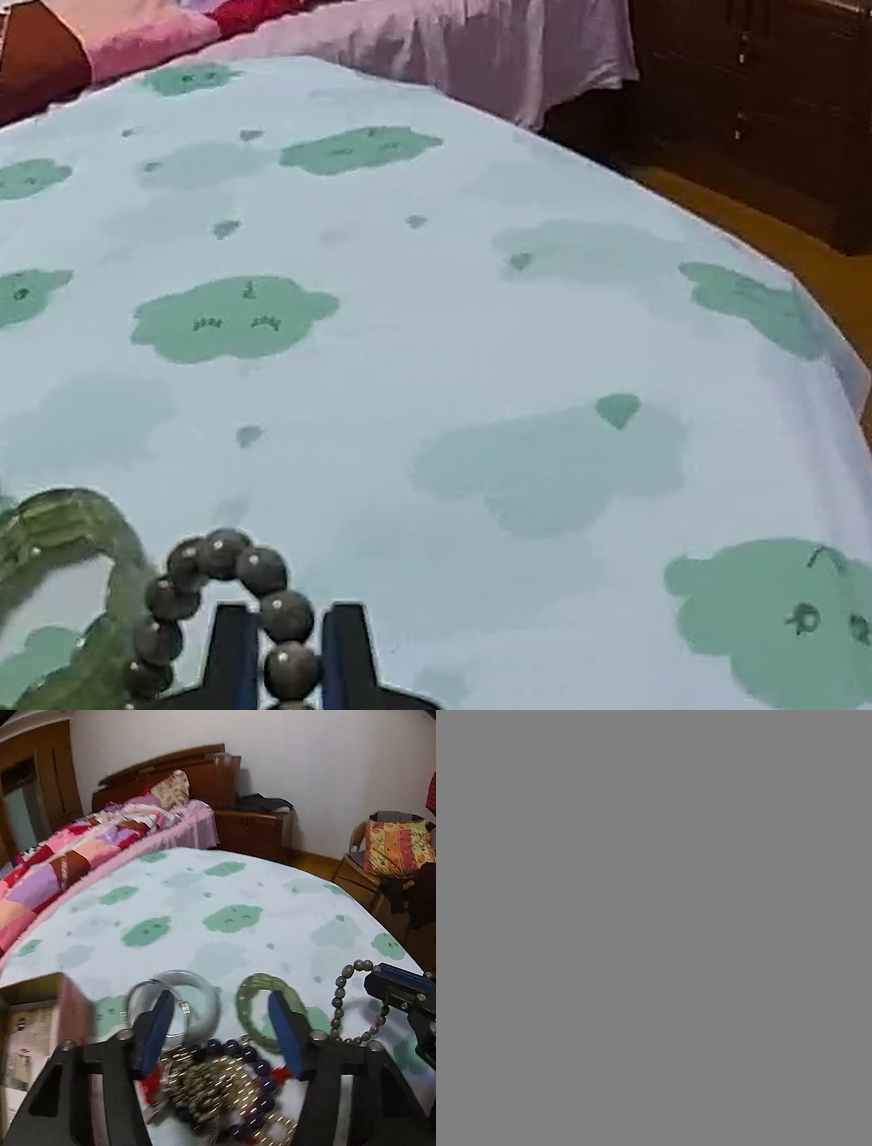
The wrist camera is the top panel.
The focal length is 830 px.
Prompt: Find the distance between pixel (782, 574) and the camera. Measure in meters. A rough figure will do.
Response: It's 0.17 meters away.

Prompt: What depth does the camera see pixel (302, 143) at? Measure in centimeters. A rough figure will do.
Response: 37 centimeters, roughly.

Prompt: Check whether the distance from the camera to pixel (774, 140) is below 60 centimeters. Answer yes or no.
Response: no

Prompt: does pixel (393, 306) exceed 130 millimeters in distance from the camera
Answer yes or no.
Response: yes

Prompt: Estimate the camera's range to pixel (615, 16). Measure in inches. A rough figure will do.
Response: The camera is 58 inches from pixel (615, 16).

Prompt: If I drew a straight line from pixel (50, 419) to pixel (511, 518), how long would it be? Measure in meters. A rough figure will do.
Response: About 0.15 meters.

